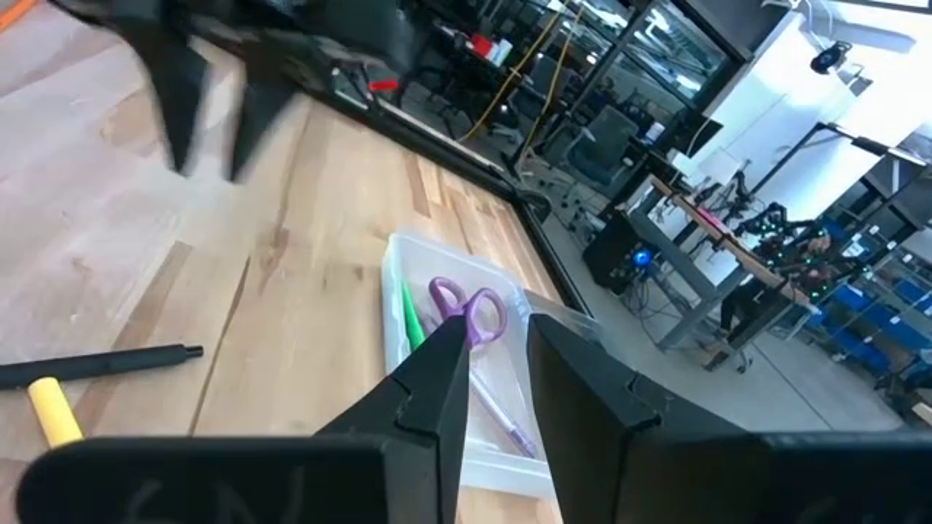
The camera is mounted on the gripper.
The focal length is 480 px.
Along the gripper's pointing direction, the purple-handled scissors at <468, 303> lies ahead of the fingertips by 27.8 cm.
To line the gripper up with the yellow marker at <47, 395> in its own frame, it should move 17.6 cm to the left and 6.0 cm down.
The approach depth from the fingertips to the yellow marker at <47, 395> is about 6.0 cm.
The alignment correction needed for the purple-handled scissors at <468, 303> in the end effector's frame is 0.6 cm to the left and 12.3 cm down.
